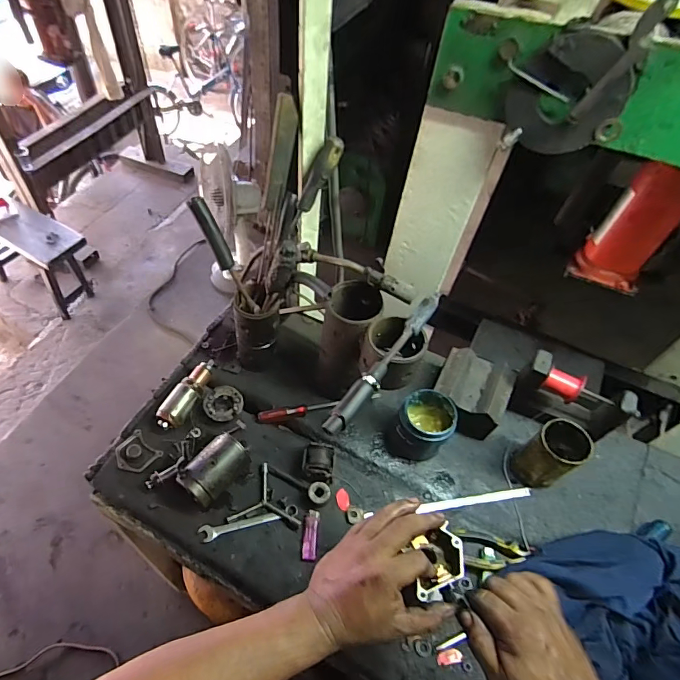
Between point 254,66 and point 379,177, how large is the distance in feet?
2.264

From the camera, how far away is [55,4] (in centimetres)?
208.4

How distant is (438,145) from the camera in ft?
2.605

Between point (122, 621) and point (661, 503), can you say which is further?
point (122, 621)

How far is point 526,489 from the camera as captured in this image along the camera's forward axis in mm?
787

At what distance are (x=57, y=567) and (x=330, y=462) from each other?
123.6 cm

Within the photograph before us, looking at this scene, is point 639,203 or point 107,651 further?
point 107,651

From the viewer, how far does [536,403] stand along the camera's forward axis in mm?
849

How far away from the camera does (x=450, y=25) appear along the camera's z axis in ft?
2.195

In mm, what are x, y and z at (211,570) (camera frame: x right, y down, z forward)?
(-215, 384, 667)

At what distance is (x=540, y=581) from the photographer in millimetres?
467

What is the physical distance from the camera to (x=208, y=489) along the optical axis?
67.4 centimetres

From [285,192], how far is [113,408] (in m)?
1.448

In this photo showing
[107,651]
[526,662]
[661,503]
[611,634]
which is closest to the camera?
[526,662]

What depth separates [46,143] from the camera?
90.77 inches

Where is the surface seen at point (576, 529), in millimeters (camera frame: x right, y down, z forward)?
(382, 319, 762)

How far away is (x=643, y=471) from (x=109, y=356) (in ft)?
6.674

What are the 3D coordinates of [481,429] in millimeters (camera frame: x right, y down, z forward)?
(256, 175, 861)

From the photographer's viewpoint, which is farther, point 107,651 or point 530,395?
point 107,651

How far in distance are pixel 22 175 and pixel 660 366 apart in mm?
2822

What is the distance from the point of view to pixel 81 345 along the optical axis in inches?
87.31

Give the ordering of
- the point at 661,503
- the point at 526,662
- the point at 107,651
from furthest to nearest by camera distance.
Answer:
1. the point at 107,651
2. the point at 661,503
3. the point at 526,662

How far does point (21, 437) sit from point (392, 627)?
1.782m
